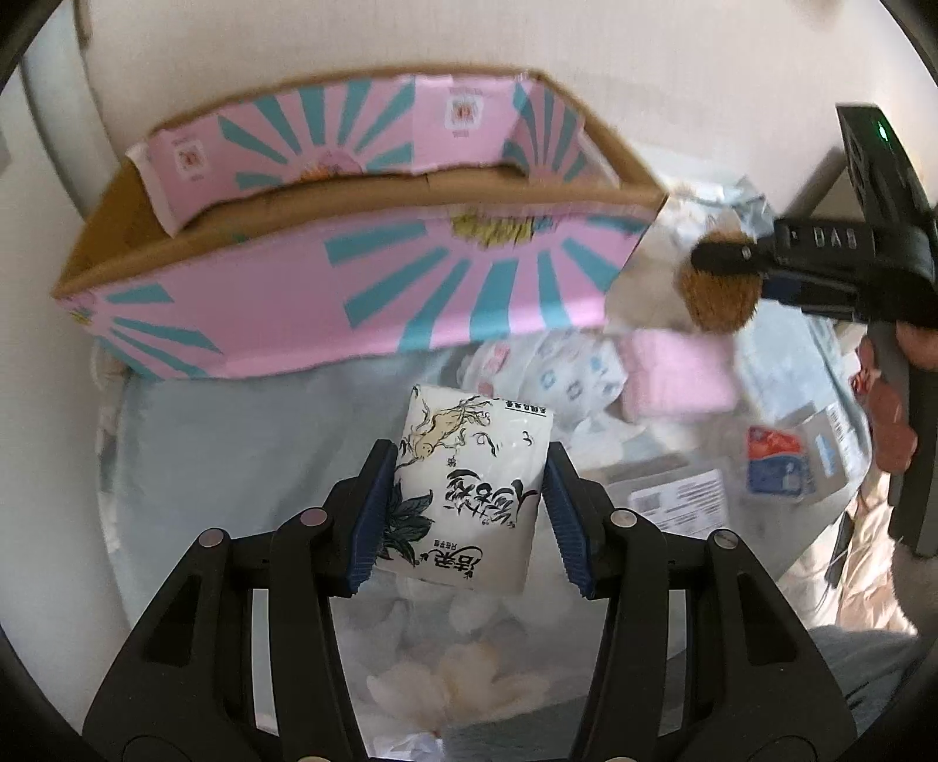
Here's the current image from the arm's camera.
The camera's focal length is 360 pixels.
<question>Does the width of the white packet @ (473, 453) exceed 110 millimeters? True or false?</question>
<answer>False</answer>
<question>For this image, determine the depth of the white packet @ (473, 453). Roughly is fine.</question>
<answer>Estimated at 11 centimeters.</answer>
